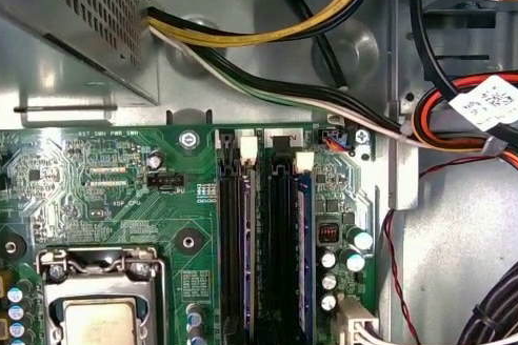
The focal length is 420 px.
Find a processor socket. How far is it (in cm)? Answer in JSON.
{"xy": [100, 343], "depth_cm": 17.5}
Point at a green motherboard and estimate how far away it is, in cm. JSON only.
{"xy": [51, 246], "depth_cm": 17.6}
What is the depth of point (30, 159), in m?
0.174
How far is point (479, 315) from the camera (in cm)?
14.1
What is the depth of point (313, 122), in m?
0.179
